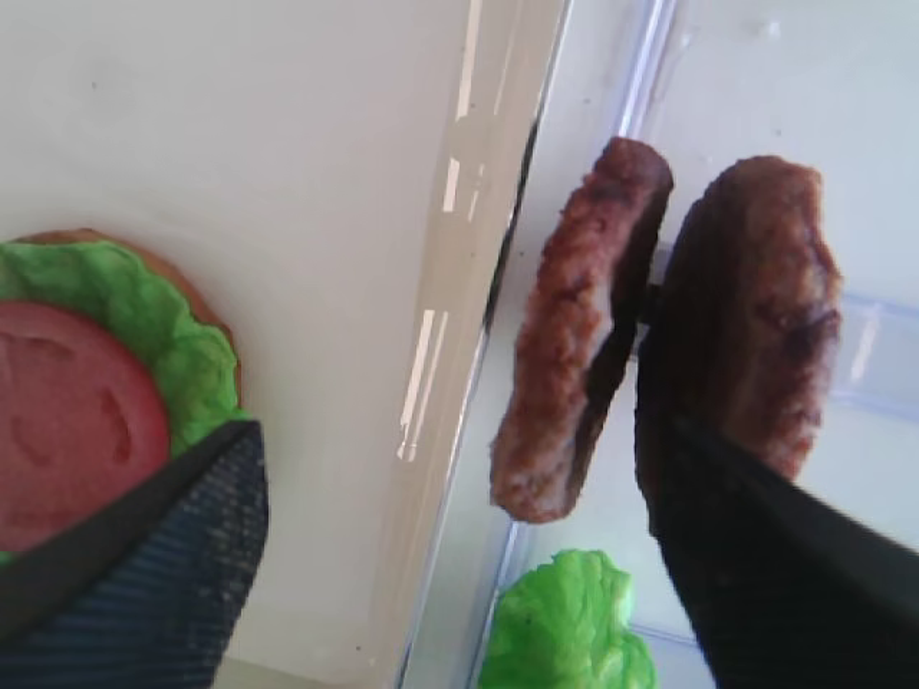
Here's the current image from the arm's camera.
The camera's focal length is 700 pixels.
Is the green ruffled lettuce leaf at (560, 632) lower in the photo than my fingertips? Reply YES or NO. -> YES.
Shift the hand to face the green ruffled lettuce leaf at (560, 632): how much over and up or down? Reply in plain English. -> 3.2 cm right and 10.5 cm down in the gripper's own frame.
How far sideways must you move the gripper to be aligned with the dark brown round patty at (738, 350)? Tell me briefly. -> That's 5.0 cm right.
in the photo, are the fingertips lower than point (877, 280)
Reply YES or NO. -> YES.
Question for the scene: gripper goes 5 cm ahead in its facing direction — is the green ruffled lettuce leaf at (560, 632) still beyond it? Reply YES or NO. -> YES.
